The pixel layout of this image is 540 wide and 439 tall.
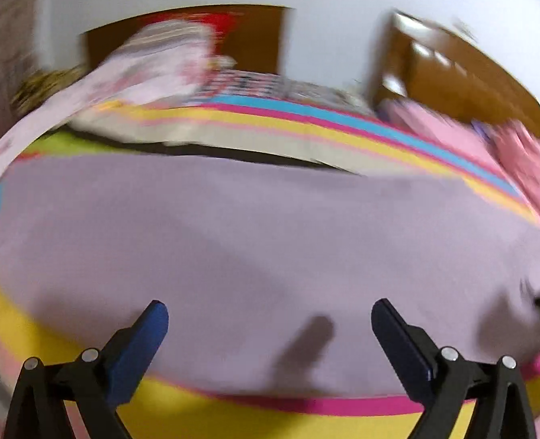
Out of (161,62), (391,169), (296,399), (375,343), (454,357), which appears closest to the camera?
(454,357)

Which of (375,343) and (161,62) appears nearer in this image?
(375,343)

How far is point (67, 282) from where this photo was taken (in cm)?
13.2

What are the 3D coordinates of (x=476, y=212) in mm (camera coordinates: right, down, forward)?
(278, -15, 248)

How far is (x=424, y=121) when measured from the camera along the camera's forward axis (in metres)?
0.916

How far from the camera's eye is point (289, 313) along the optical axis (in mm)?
141

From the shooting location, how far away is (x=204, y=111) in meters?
0.364

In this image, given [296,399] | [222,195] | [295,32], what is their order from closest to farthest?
[296,399]
[222,195]
[295,32]

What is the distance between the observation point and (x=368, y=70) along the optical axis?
1.267 m

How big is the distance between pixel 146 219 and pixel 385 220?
0.202 metres

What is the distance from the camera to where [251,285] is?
150 millimetres

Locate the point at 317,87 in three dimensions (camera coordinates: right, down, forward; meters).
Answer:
(0.281, -0.787, 1.313)

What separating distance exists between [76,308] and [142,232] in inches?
3.01

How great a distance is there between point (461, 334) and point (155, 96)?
3.130 ft

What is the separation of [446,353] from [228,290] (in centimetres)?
12.3

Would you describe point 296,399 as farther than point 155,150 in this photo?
No

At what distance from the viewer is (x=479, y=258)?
0.636 feet

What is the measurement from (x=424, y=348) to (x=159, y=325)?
0.109m

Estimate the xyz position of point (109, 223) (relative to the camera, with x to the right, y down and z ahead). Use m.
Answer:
(-0.130, 0.002, 0.170)

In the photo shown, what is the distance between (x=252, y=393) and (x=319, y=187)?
0.175 metres

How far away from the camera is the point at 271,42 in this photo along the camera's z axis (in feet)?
3.880

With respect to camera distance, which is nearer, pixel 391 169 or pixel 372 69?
pixel 391 169

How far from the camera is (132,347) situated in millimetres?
70
